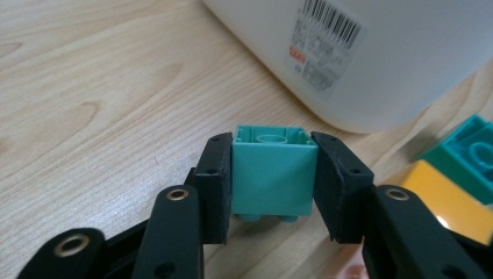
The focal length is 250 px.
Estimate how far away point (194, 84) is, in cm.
14.4
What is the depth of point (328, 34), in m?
0.09
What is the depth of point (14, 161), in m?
0.11
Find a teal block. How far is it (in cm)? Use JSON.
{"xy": [272, 150], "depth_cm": 8.8}
